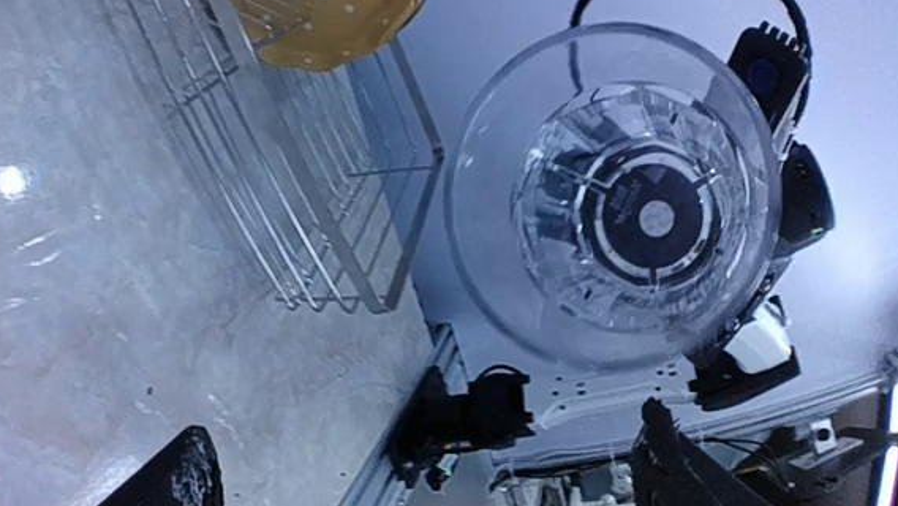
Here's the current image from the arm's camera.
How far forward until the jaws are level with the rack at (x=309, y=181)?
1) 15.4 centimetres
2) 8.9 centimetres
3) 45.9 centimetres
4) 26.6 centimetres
4
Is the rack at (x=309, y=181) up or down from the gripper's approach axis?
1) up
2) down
2
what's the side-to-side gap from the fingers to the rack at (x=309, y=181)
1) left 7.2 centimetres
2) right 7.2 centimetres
1
